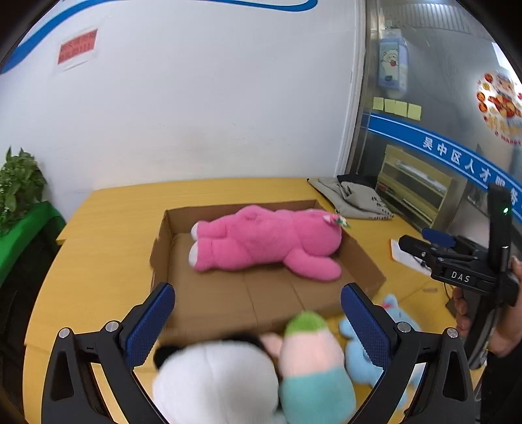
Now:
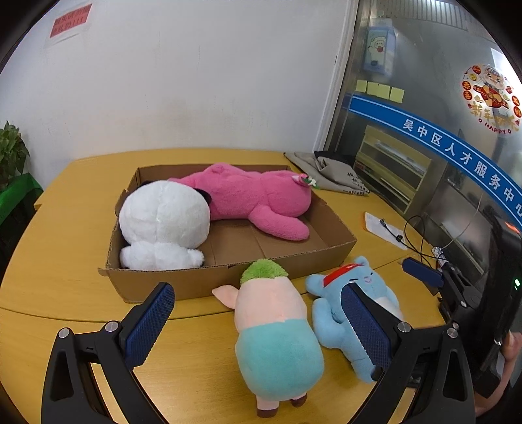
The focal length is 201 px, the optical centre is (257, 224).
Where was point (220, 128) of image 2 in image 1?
[243, 158]
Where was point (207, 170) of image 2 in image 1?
[239, 214]
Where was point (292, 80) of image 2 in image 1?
[311, 104]
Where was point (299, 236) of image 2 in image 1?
[331, 276]
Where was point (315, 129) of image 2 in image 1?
[336, 152]
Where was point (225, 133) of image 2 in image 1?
[248, 163]
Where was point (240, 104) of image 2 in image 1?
[262, 132]
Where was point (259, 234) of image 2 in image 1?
[293, 276]
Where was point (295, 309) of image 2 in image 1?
[334, 359]
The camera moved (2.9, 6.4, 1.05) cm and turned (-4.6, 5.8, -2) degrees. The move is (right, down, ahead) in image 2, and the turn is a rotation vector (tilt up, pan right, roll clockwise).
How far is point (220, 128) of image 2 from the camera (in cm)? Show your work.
Same point in image 1: (243, 158)
Lens distortion: too large to triangulate
Estimated depth: about 85.5 cm
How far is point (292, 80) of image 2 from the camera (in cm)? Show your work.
Same point in image 1: (311, 104)
Lens distortion: too large to triangulate
Estimated depth: about 79.5 cm
